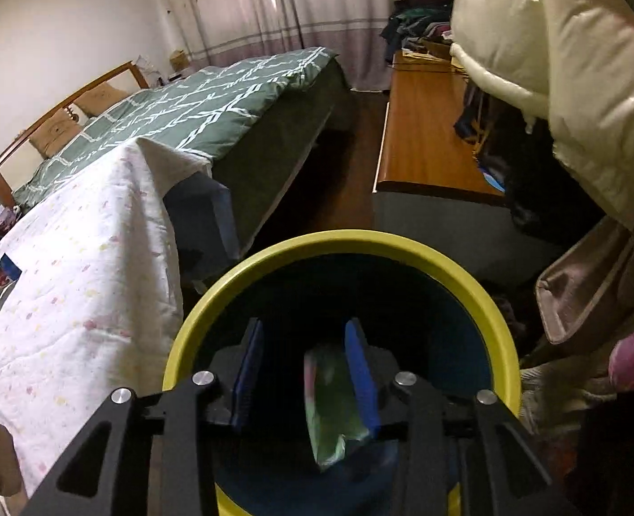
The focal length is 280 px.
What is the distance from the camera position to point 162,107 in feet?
4.32

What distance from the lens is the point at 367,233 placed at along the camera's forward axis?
0.710 feet

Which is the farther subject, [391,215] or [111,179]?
[391,215]

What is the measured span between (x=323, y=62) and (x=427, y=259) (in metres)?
1.75

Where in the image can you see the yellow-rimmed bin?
[463, 275]

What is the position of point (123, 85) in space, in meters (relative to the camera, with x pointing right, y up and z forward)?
(-1.971, 1.795, 1.890)

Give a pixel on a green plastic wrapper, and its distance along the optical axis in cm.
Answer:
(328,409), 18.3 cm

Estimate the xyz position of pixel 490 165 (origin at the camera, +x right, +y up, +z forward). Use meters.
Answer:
(0.328, 0.171, 0.423)

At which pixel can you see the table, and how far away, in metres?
[82, 288], 0.159 metres

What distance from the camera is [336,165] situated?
163.2 centimetres

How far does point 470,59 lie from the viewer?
0.21 m

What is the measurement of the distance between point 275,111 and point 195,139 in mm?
391

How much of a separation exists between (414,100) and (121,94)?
103.52 inches

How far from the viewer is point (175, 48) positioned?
2.31 metres

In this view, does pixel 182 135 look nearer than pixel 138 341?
No

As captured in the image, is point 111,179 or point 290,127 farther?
point 290,127

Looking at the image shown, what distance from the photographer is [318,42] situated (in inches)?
83.15

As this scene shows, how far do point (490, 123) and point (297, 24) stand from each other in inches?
105.02

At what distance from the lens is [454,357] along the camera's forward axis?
19.3 centimetres

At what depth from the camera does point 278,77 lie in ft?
3.30
